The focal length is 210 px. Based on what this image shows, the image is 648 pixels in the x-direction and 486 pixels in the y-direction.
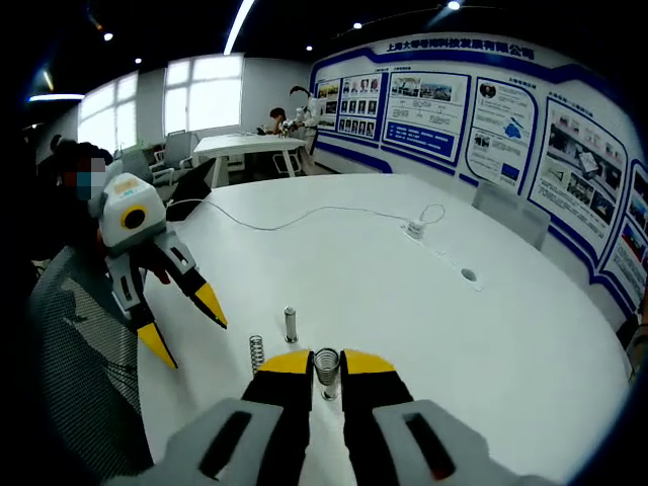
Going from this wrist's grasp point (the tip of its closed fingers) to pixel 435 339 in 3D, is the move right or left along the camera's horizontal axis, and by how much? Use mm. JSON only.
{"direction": "right", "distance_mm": 149}

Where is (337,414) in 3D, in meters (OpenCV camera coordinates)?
(0.010, 0.169, 0.172)

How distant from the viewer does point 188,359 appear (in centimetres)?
19.3

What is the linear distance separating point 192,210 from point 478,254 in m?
0.801

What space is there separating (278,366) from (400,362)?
0.672ft

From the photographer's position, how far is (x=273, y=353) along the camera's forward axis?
226mm

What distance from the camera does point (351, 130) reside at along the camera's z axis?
10.348 feet

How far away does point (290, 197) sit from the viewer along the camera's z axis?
626 millimetres

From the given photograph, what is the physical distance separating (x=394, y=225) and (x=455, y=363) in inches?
15.17

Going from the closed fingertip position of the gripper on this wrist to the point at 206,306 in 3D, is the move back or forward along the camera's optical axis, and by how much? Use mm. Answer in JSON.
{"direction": "forward", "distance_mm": 56}

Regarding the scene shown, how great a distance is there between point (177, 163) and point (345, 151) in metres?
2.700

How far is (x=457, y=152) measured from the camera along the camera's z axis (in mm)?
1758

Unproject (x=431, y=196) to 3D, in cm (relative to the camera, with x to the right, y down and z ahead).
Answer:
(44.5, -22.6, 82.2)

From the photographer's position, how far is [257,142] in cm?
195.9

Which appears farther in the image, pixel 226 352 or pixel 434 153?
pixel 434 153

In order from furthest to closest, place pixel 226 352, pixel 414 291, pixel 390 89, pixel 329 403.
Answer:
pixel 390 89, pixel 414 291, pixel 226 352, pixel 329 403

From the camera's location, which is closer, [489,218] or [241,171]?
[489,218]

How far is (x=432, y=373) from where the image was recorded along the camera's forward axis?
8.39 inches

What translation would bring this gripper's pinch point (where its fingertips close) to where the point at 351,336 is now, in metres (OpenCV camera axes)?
(0.027, 0.051, 0.134)

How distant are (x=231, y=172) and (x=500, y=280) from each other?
4376 mm

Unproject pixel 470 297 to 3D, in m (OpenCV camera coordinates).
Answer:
(0.269, 0.090, 0.332)

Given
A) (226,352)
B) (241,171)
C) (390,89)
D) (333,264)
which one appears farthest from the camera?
(241,171)

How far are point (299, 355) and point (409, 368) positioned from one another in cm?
19.7

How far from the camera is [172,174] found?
1.736m

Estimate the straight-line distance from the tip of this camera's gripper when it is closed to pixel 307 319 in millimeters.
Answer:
158

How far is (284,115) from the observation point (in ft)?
9.149

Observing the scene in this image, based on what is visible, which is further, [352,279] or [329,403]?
[352,279]
